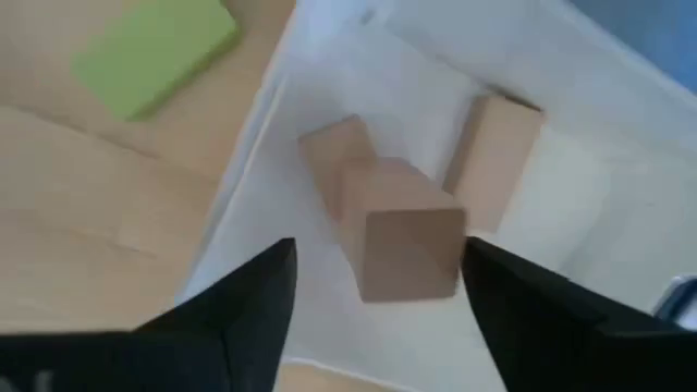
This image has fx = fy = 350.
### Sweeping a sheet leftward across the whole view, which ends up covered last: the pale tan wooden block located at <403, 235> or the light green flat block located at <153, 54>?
the light green flat block

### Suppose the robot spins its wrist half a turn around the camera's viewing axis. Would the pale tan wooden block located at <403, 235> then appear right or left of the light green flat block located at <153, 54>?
left

